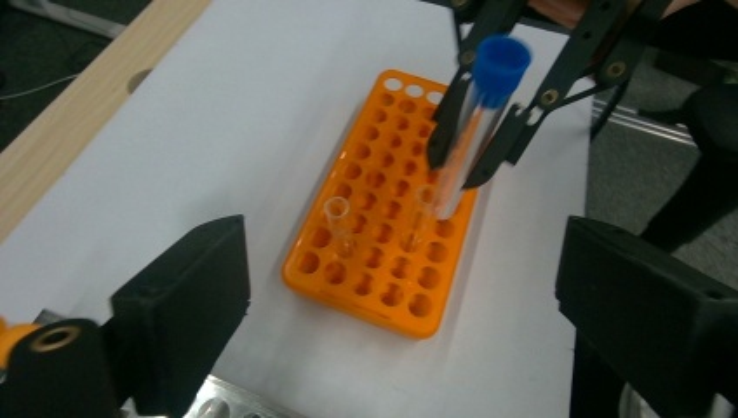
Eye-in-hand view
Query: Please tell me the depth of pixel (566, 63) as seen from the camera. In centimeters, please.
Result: About 13.6 centimeters
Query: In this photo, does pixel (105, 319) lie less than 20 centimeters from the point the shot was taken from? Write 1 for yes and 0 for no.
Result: 0
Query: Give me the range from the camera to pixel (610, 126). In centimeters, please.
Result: About 130.8 centimeters
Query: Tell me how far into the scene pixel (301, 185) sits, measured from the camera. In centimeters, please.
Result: About 37.6 centimeters
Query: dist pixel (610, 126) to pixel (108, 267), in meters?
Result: About 1.489 meters
